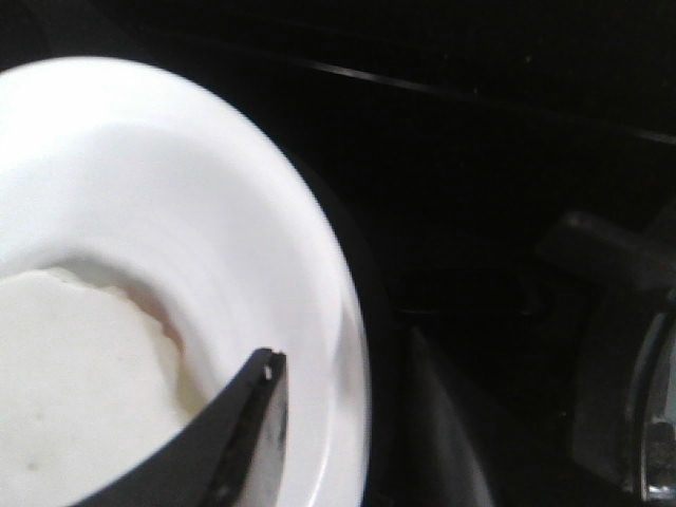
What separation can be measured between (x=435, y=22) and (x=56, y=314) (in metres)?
0.148

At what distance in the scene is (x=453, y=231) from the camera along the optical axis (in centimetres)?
14.6

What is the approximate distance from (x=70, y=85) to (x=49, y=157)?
0.090ft

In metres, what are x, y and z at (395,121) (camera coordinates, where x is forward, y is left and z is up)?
(0.153, -0.018, 0.035)

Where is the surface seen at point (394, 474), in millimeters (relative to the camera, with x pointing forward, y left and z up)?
(142, -16, -63)

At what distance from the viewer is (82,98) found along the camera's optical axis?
15.7cm

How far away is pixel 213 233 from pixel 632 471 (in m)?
0.122

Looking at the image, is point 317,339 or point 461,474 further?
point 317,339

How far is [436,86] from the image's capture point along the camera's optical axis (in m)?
0.150

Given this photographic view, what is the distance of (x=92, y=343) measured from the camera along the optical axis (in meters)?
0.165

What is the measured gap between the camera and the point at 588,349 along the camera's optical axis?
0.124 metres

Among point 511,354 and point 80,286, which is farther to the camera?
point 80,286

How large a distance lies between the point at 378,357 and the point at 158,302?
0.070 meters

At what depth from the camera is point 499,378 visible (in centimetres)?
13.9

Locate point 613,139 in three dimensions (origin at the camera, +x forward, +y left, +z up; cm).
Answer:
(13.7, -7.2, 2.6)

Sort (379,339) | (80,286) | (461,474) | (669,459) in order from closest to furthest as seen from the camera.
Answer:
(461,474), (669,459), (379,339), (80,286)

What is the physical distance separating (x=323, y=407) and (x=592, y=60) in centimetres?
11.3

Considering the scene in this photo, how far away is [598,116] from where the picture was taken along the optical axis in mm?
138

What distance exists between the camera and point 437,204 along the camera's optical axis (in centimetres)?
14.8

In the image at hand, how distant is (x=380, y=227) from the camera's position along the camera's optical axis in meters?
0.151

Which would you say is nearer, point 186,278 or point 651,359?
point 651,359

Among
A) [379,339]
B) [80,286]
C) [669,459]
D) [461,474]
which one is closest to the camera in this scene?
[461,474]

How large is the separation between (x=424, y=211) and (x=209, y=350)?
74 mm
